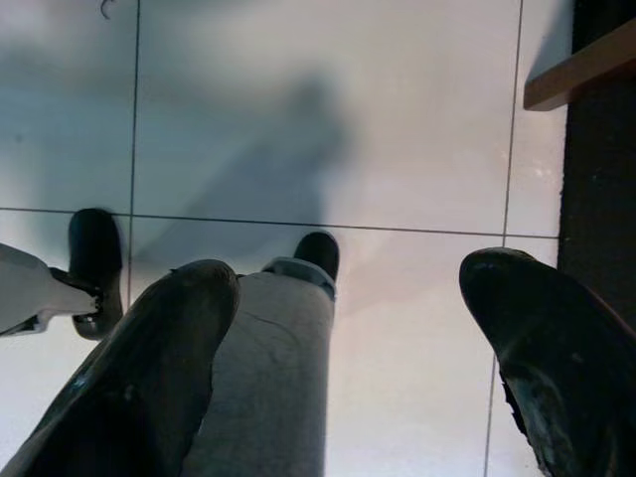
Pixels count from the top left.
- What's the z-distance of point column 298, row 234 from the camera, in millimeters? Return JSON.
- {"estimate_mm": 591}
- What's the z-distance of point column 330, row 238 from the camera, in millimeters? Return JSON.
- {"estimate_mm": 585}
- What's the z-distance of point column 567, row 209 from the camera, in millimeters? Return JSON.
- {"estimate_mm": 598}
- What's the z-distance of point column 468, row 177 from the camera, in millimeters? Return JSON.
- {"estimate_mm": 590}
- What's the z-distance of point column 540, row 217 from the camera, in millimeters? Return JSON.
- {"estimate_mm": 593}
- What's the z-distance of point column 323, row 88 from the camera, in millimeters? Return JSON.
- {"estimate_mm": 584}
